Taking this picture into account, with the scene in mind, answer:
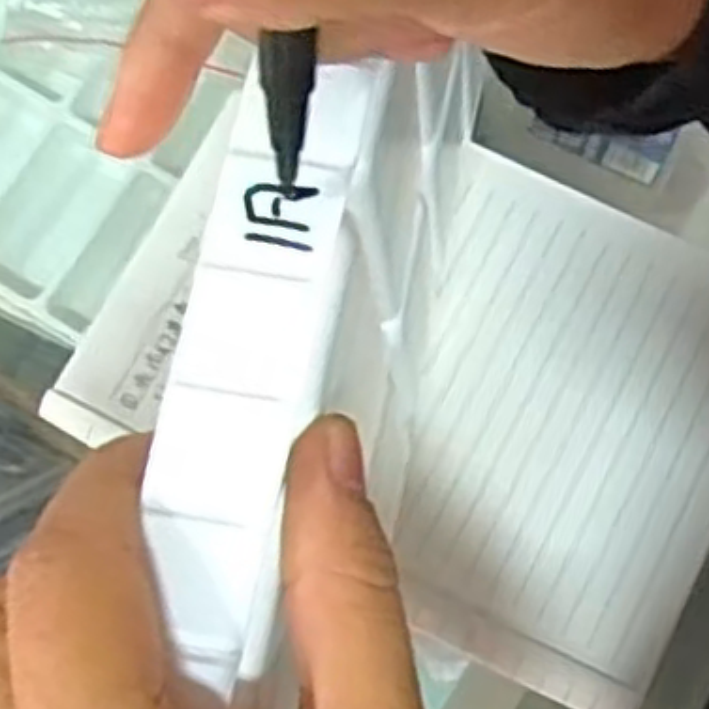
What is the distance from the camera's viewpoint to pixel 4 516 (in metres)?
0.561

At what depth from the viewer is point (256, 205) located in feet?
0.616

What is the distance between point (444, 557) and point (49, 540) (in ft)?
0.631

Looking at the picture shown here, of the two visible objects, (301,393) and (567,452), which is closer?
(301,393)

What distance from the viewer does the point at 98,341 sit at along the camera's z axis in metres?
0.359

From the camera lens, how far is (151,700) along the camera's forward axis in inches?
5.95

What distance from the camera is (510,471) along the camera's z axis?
1.142 feet

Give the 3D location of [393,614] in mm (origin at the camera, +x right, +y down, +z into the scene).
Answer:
(6, 39, 171)

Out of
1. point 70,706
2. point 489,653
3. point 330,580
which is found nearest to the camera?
point 70,706

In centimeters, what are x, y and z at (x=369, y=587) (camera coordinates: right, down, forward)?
(0.2, 3.5, 17.1)

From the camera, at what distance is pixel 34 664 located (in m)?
0.152

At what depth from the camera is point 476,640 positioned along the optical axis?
332 mm

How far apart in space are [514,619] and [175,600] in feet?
0.604

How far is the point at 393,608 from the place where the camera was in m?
0.172

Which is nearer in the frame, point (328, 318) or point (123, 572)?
point (123, 572)

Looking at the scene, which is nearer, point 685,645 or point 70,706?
point 70,706

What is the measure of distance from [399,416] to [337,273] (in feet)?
0.556

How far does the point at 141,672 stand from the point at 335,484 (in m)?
0.041

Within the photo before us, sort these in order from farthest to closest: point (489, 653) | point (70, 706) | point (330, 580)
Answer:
point (489, 653) > point (330, 580) > point (70, 706)

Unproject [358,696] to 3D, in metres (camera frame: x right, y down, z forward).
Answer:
(0.001, 0.050, 0.164)

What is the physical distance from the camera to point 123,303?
0.361m

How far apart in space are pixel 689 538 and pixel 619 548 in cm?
2.2

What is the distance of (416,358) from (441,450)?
2.9cm
